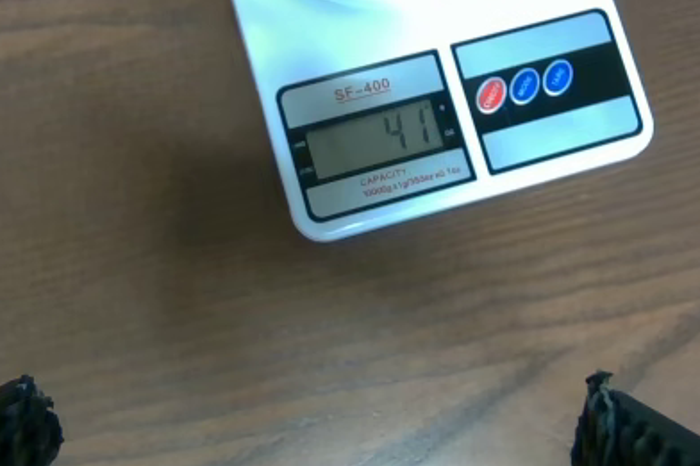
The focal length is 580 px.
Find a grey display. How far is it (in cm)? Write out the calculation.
Location: (393, 134)
Opposite edges: (311, 156), (437, 122)
Size in pixels = √((437 − 311)² + (156 − 122)²) = 131 px
True size ≈ 5.1 cm
Depth = focal length × true size ÷ size in pixels = 580 × 5.1 ÷ 131 = 22.6 cm
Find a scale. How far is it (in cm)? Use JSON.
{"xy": [449, 83], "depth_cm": 23.0}
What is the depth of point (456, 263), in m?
0.233
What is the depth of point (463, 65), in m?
0.231
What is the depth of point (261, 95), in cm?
22.7
